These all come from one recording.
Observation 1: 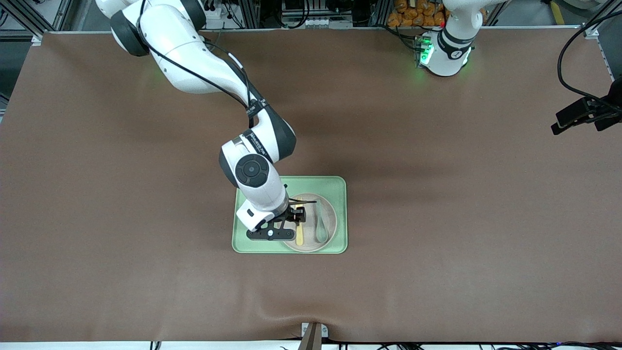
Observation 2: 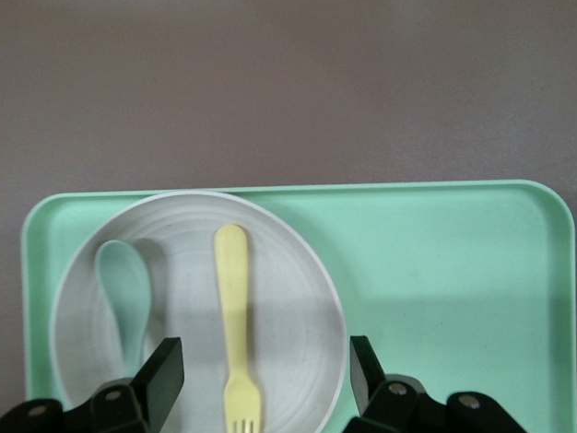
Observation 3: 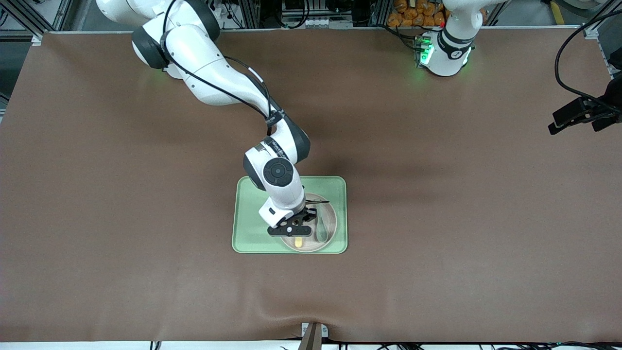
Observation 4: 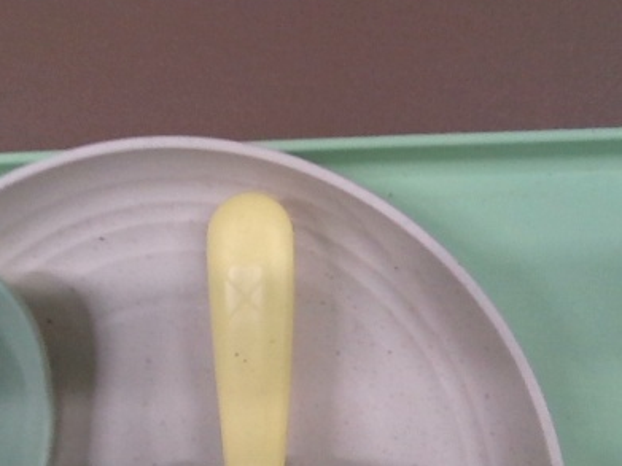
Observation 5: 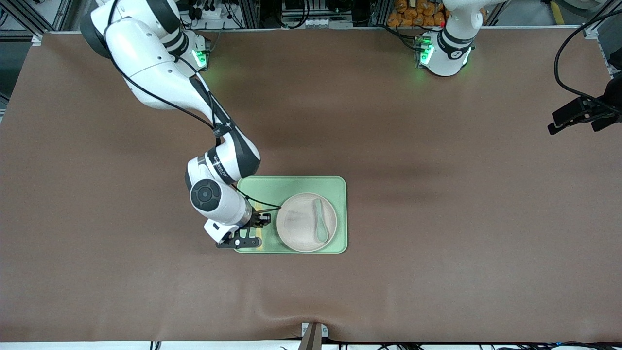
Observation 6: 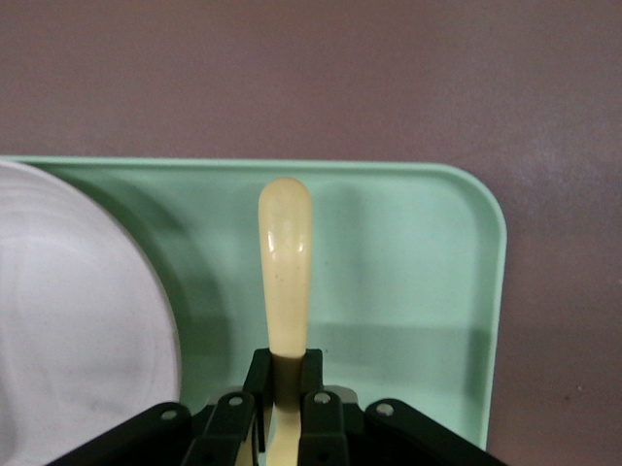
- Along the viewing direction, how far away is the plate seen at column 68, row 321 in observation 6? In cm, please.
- about 20.8 centimeters
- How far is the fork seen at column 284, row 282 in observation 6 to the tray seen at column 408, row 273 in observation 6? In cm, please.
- about 7.3 centimeters
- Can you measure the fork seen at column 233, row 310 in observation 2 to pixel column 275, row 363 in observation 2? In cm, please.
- about 4.8 centimeters
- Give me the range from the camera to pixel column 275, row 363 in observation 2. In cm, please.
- about 25.0 centimeters
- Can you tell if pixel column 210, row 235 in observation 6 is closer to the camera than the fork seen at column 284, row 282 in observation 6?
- no
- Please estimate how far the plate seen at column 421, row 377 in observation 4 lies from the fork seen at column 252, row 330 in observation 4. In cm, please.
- about 5.9 centimeters
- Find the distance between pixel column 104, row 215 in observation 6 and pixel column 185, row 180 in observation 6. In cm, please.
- about 4.1 centimeters
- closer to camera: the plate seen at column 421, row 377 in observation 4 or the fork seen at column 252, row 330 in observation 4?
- the fork
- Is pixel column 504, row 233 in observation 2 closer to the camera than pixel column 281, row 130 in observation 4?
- no
